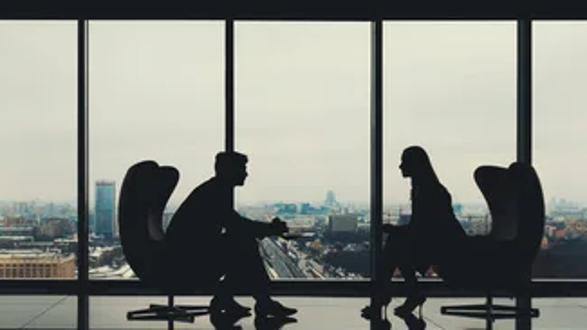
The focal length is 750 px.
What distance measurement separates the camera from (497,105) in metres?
7.11

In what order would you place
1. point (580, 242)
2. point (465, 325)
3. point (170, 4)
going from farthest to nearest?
point (580, 242)
point (170, 4)
point (465, 325)

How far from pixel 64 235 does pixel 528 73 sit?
14.6 feet

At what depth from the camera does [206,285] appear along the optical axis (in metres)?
5.03

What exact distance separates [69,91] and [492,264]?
12.6ft

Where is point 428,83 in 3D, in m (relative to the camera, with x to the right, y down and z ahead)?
(1.21, -0.73, 7.03)

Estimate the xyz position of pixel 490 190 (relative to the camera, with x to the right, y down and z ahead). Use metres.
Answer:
(1.39, 0.18, 5.59)

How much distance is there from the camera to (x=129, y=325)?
186 inches

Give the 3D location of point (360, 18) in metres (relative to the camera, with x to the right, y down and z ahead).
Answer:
(0.58, -1.29, 6.81)

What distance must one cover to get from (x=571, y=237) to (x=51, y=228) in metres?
4.78

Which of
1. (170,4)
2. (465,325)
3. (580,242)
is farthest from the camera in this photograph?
(580,242)

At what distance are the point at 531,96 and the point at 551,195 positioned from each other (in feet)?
3.04

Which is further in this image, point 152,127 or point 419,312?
point 152,127

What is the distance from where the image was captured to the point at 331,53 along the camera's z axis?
22.8 feet

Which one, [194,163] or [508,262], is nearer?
[508,262]

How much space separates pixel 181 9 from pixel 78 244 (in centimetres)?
228

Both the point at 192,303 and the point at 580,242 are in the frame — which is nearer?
the point at 192,303

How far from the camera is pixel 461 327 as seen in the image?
486 centimetres

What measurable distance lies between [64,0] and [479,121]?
3.82 m

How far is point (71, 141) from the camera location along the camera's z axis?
6.61 meters

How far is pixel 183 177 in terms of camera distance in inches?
266

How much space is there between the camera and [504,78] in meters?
7.14

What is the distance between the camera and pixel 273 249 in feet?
22.6
